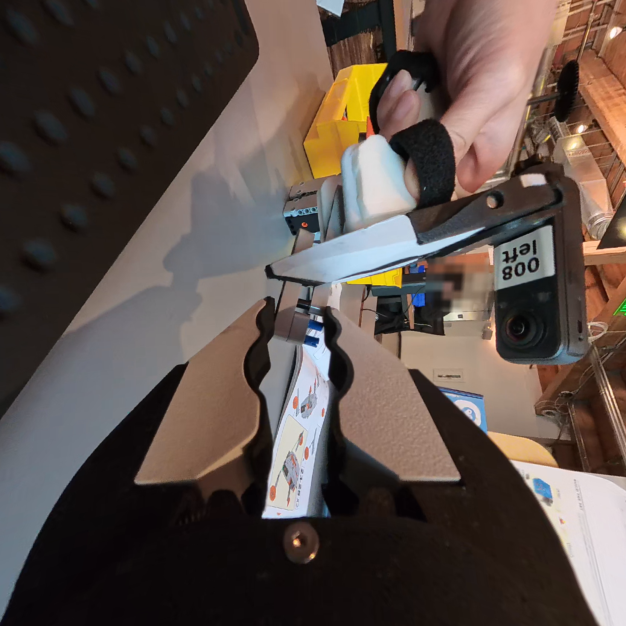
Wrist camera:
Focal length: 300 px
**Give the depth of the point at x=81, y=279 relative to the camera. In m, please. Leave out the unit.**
0.124

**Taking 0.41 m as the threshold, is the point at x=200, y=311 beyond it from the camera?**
No.

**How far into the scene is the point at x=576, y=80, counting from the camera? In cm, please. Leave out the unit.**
245.3

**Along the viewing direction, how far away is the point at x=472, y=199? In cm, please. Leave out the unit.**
14.0

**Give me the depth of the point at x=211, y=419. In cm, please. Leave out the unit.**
7.5

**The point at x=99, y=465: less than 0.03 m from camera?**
No.

